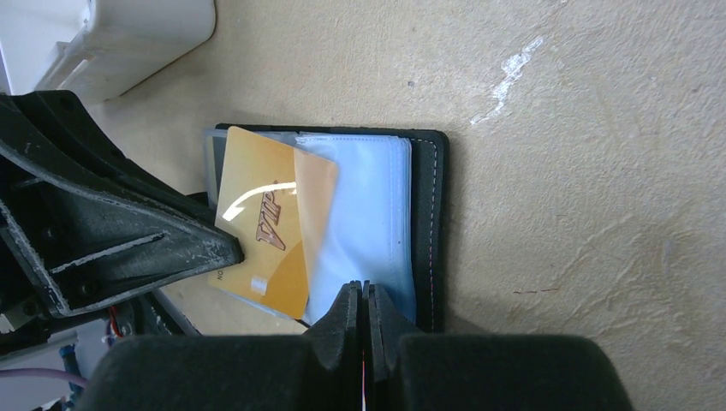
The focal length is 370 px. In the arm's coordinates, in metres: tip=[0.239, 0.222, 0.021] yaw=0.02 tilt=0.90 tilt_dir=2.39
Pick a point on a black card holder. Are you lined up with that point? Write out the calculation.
Black card holder: at (430, 140)
Going straight down, the gripper lands at: (365, 276)
Gap right in the image ≈ 0.024 m
Gap up in the image ≈ 0.054 m
Image right, in the arm's axes = (cos(yaw), sin(yaw)) = (cos(0.02), sin(0.02)) = (1.000, 0.020)
Image up, in the arm's axes = (-sin(yaw), cos(yaw)) = (-0.020, 1.000)
Move = gap right * image right + gap up * image up = 0.024 * (1.000, 0.020) + 0.054 * (-0.020, 1.000) = (0.023, 0.054) m
New position = tip + move = (0.239, 0.222) + (0.023, 0.054) = (0.262, 0.276) m
Distance to move = sqrt(0.023^2 + 0.054^2) = 0.059 m
Lined up (within 0.02 m)? 0.059 >= 0.02, so no
